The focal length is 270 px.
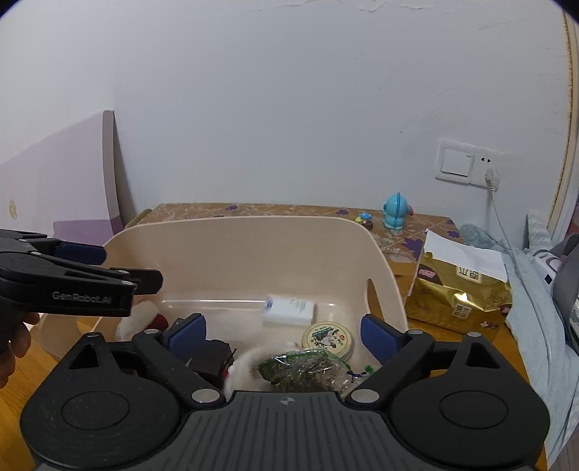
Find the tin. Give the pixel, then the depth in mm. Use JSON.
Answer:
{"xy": [327, 338], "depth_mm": 268}

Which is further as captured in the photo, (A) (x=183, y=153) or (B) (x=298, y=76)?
(A) (x=183, y=153)

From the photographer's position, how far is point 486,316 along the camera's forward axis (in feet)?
0.789

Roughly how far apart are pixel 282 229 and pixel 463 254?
0.777 ft

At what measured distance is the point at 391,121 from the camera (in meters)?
0.462

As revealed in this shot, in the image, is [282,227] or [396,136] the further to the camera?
[396,136]

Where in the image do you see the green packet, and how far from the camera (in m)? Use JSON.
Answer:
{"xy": [307, 369], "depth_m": 0.186}

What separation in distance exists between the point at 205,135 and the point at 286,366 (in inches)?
20.97

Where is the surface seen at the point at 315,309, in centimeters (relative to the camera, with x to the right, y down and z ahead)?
(3.2, 6.6, 32.3)

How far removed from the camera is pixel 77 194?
0.588 meters

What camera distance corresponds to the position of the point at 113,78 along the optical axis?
1.561ft

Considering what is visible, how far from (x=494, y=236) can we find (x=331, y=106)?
50.4cm

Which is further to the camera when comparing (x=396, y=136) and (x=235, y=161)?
(x=235, y=161)

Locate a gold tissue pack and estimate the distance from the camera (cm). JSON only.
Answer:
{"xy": [459, 290], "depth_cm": 26.0}

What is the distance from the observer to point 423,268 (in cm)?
28.7

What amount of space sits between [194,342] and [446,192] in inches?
23.13

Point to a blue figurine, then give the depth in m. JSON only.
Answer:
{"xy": [396, 212], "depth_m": 0.472}

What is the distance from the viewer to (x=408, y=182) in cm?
52.3

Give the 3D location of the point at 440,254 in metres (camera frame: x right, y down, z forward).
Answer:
(0.191, 0.000, 0.302)

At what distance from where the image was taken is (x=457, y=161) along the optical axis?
0.467m

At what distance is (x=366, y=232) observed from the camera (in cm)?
25.4
